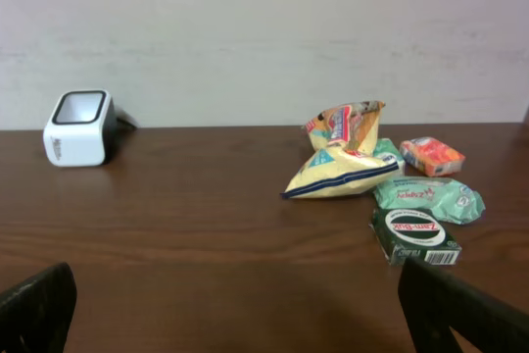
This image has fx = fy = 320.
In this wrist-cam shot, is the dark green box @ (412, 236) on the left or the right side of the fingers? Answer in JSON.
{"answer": "right"}

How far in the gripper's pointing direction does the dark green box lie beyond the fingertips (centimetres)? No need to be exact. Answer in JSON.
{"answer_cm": 19}

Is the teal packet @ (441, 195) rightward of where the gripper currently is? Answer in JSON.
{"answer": true}

